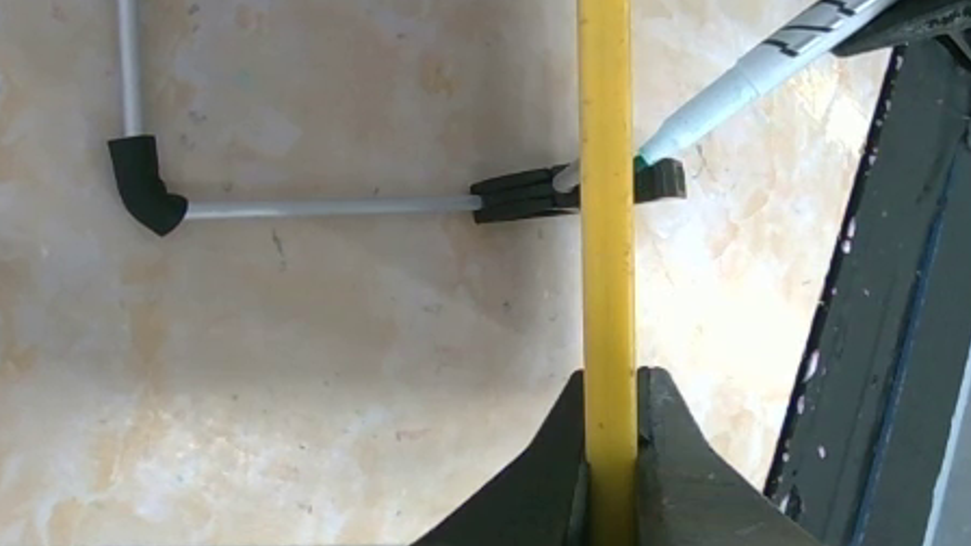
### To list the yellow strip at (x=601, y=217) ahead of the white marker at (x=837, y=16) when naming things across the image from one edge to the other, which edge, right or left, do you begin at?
left

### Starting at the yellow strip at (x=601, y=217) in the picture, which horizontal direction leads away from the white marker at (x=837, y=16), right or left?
left

